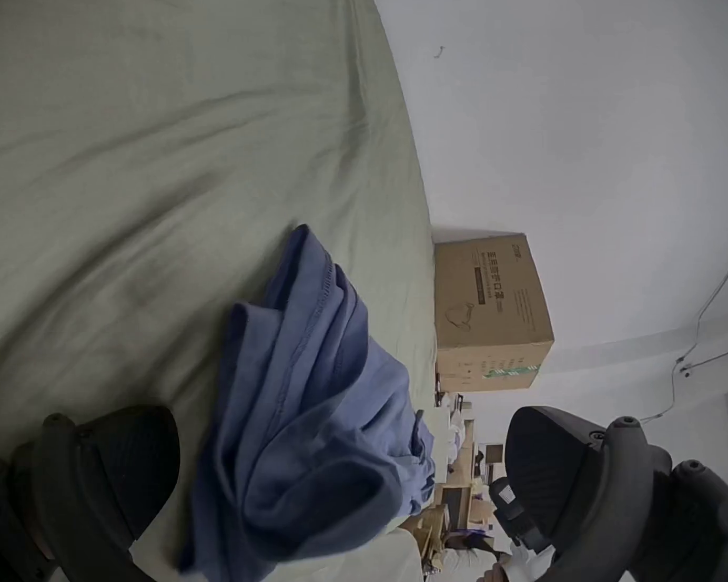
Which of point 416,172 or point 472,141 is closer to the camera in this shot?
point 416,172

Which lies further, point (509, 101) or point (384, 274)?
point (509, 101)

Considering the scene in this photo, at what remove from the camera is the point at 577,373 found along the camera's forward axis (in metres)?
2.235

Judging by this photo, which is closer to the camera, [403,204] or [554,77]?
[403,204]

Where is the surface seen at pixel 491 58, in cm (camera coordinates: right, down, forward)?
(45.4, -78.3, 75.6)

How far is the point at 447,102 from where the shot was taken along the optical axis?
924mm

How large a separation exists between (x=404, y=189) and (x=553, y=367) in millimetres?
2490

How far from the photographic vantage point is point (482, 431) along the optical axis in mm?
2988

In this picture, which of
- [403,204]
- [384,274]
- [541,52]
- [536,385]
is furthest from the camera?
[536,385]

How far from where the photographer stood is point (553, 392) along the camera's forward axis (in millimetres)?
2584

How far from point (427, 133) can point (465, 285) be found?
0.671m

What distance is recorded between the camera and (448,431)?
98.3cm

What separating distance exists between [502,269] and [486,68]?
0.863 metres

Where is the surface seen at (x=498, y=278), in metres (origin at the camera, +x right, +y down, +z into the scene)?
(0.607, -0.046, 1.269)

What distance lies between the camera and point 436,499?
1552 mm

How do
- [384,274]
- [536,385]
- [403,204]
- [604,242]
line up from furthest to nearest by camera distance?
[536,385] > [604,242] > [403,204] > [384,274]

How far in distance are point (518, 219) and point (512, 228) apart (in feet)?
0.208

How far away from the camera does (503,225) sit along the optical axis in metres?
1.355

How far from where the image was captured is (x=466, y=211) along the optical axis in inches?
52.09

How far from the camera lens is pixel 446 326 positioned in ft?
3.927

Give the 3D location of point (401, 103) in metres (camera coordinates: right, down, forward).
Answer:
(0.119, -0.559, 0.775)

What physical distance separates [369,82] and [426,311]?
1.960ft

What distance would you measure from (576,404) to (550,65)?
336.7 cm
